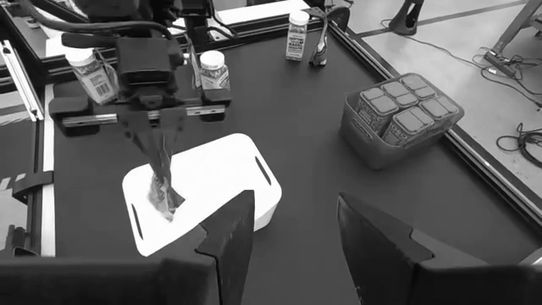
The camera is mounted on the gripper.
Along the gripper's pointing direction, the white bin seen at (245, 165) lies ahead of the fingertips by 12 inches.
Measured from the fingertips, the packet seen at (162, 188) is 9 inches away.
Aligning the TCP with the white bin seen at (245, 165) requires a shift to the left.
